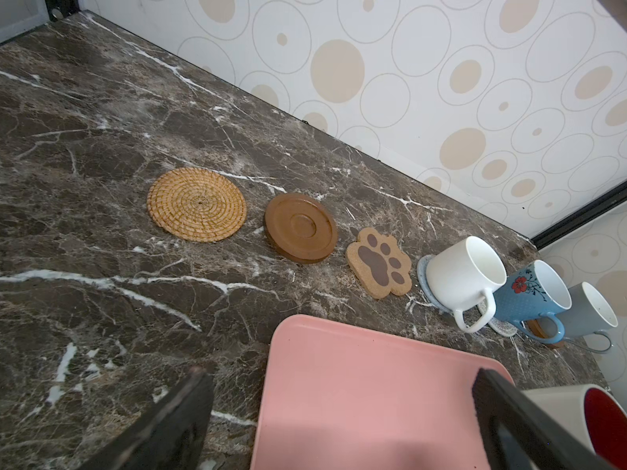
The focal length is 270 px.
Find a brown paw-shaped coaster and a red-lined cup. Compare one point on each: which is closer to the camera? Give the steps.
Brown paw-shaped coaster: at (378, 262), depth ~ 41.7 cm
Red-lined cup: at (576, 407), depth ~ 23.2 cm
Compare the depths: 23.2 < 41.7
Answer: red-lined cup
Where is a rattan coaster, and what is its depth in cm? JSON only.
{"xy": [197, 204], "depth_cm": 32.0}
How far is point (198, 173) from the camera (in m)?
0.344
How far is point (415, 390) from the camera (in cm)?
33.1
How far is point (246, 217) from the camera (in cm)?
35.1
